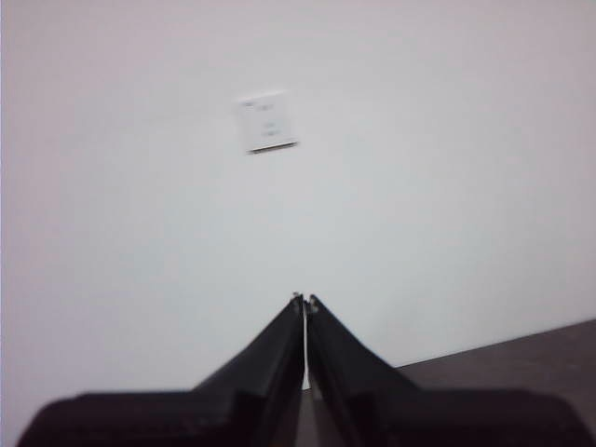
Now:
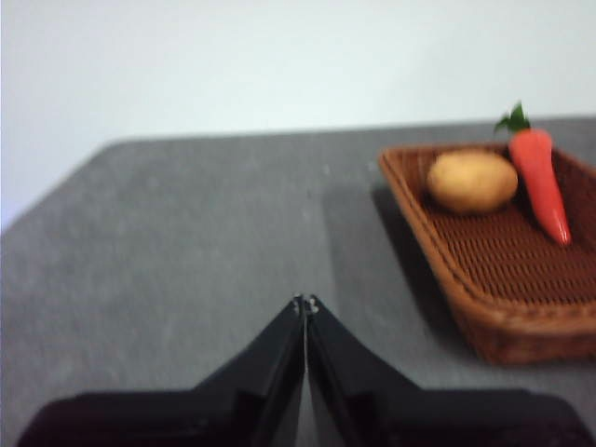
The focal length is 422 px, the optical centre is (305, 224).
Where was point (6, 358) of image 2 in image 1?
out of view
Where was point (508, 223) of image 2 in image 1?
out of view
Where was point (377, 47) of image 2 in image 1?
hidden
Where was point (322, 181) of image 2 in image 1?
out of view
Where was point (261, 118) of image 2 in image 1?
hidden
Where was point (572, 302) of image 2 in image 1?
out of view
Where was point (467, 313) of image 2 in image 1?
out of view
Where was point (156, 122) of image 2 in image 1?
hidden
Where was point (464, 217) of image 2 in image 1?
out of view
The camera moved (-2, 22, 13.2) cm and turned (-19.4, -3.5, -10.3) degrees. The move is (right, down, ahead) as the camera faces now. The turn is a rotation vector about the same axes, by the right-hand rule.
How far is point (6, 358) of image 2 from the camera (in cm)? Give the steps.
In image 1: out of view, so can't triangulate
Depth by eye ≈ 28.8 cm
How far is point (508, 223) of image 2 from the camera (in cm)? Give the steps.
In image 1: out of view, so can't triangulate
Depth by eye ≈ 40.3 cm
